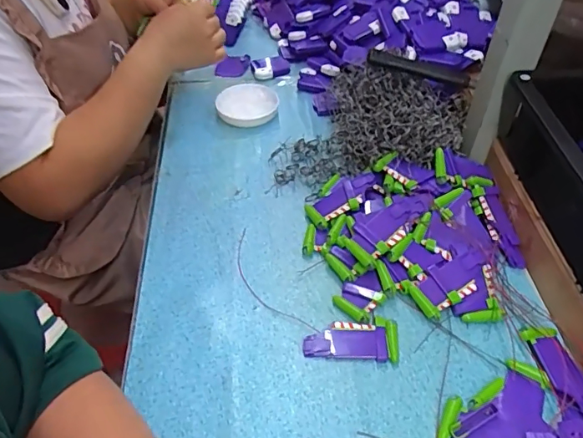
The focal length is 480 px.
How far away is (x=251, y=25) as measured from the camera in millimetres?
912

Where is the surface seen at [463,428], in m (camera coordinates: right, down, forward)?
(0.144, 0.174, 0.391)

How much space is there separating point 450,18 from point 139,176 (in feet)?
1.80

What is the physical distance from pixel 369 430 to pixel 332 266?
0.568 ft

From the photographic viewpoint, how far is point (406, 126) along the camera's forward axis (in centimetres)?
57.0

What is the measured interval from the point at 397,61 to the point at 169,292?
0.40 metres

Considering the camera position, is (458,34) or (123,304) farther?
(123,304)

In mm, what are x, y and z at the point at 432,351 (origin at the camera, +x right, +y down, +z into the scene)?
(136, 128, 456)

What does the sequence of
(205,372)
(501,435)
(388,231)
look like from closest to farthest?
(501,435) → (205,372) → (388,231)

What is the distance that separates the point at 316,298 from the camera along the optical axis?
500 millimetres

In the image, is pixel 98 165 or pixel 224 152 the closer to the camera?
pixel 98 165

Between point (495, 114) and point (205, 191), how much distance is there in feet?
1.20

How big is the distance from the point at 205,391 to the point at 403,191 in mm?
304

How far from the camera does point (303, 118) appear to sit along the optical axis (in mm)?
708

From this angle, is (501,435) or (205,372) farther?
(205,372)

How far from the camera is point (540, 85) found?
0.51 metres

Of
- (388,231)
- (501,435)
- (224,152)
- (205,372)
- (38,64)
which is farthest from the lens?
(224,152)

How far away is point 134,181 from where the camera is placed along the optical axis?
0.81 m

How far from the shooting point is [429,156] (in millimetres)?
569

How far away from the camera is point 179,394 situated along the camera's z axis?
0.43 meters

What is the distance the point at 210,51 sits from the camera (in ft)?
2.18

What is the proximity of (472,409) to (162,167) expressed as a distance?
46.7 centimetres

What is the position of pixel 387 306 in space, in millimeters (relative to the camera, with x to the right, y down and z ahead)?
(98, 89, 486)
